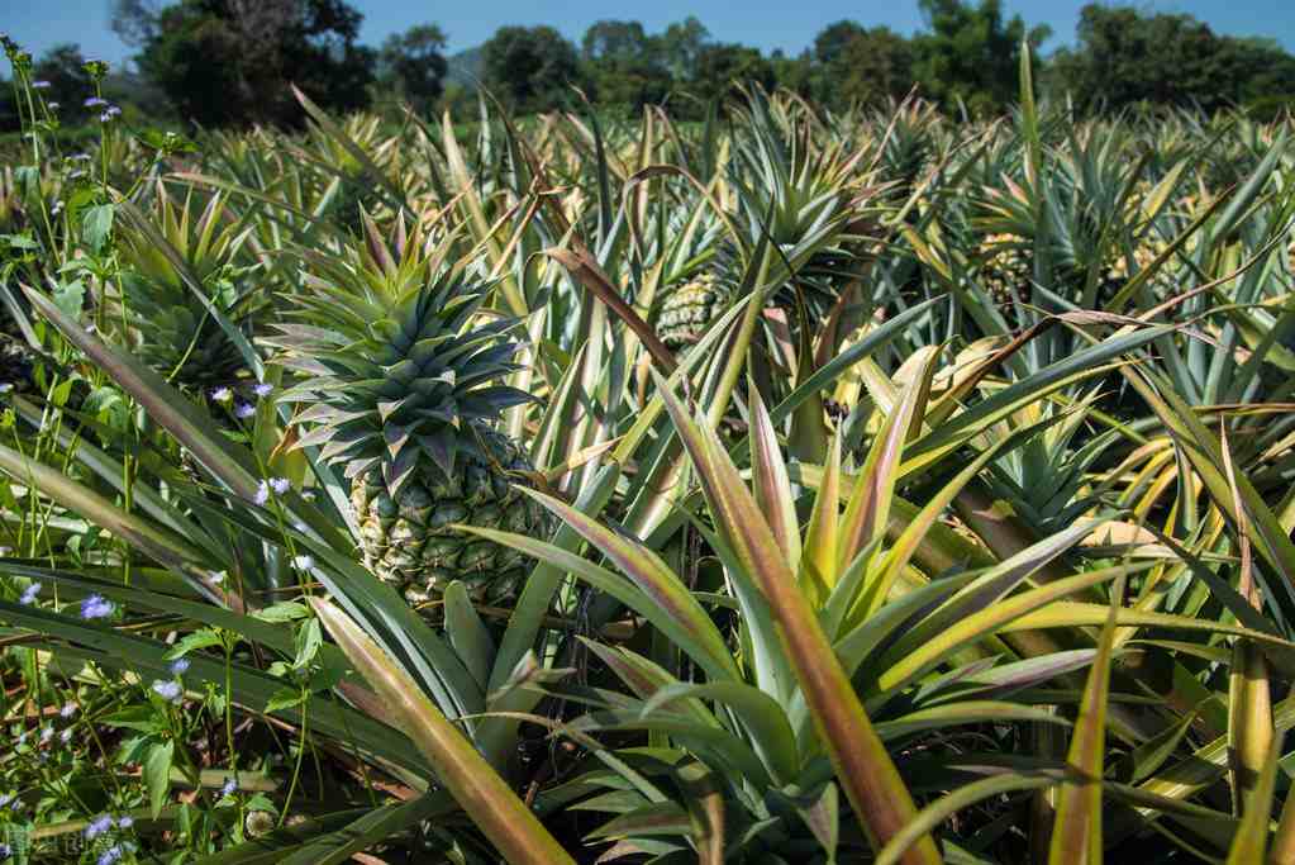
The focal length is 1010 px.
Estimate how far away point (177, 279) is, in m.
0.958
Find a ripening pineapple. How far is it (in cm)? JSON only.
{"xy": [414, 413], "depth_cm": 69.8}
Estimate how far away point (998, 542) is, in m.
0.727
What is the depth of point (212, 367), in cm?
99.1
